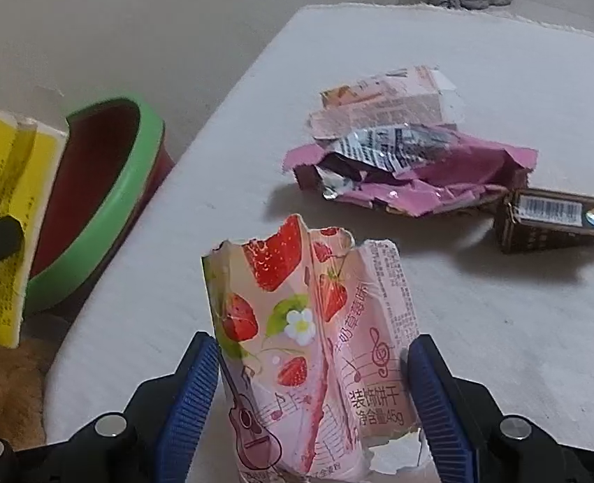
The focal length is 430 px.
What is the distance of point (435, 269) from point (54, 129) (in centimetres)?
21.9

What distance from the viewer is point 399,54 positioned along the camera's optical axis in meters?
0.351

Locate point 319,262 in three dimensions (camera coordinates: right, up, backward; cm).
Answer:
(0.6, -0.6, -11.6)

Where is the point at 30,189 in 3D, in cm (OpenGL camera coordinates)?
(-13.0, 2.5, -17.9)

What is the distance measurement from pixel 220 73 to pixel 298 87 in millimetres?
431

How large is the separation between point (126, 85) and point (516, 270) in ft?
1.971

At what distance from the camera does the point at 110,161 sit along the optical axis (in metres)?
0.485

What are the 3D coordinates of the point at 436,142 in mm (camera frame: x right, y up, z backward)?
(82, 59, -239)

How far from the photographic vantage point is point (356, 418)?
10.9 centimetres

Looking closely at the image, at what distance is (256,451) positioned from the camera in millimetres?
106

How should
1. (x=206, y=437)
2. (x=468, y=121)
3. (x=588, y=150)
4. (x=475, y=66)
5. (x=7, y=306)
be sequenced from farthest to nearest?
(x=475, y=66), (x=468, y=121), (x=588, y=150), (x=206, y=437), (x=7, y=306)

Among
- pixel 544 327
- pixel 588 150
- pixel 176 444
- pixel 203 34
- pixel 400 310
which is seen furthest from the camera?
pixel 203 34

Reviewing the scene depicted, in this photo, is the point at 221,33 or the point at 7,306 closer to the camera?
the point at 7,306

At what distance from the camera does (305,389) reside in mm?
106

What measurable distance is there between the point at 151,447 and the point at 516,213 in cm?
19.3

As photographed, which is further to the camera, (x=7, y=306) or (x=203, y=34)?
(x=203, y=34)

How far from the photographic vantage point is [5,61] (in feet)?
1.418

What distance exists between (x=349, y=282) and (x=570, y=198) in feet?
0.488

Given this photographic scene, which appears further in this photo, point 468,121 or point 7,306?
point 468,121

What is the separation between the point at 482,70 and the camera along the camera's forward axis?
0.314 m

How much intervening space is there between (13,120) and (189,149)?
0.676ft

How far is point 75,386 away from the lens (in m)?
0.270

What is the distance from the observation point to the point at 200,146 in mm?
361
